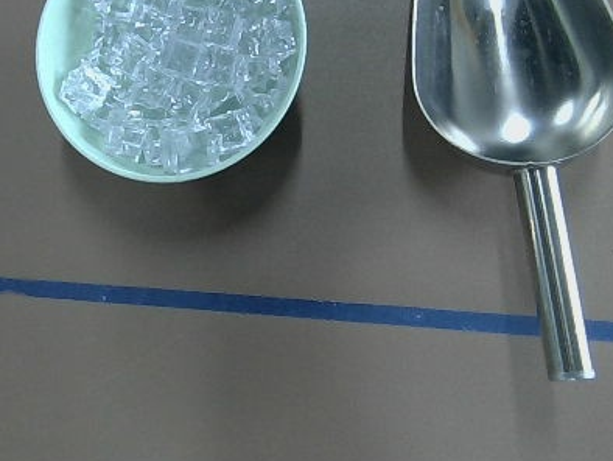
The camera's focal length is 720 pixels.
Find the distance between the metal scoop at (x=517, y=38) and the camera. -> 36.3 cm
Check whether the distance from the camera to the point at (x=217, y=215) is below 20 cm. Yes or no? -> no
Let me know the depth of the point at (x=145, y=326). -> 39.1 cm
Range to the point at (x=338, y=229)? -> 38.7 cm
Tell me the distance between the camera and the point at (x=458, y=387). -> 37.9 cm
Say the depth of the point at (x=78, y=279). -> 39.5 cm
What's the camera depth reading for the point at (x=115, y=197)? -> 39.6 cm
